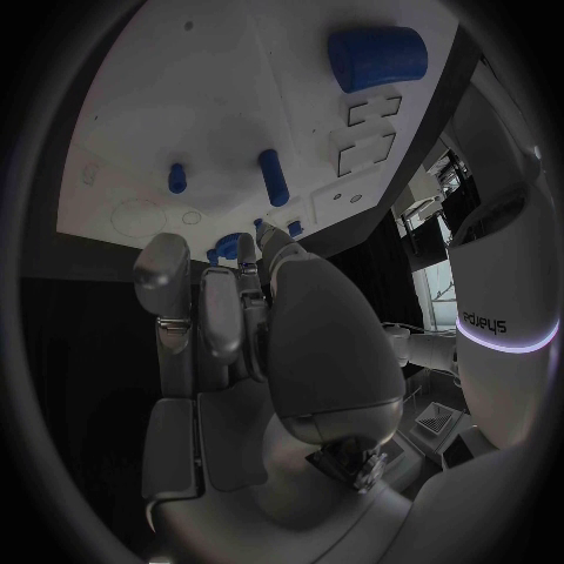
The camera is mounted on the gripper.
**Question:** Find the depth of pixel x=294, y=212. In metres, please. Leave out the unit.
**Answer:** 0.226

**Question:** Pixel x=284, y=150 and pixel x=315, y=159: which one is nearer to the camera?
**Answer:** pixel x=284, y=150

**Question:** Please tell me the depth of pixel x=361, y=216 as seen from the camera. In metres, please. Leave out the unit.
**Answer:** 0.369

**Question:** Figure out whether pixel x=165, y=156 or pixel x=232, y=188 is nearer the camera.
**Answer:** pixel x=165, y=156

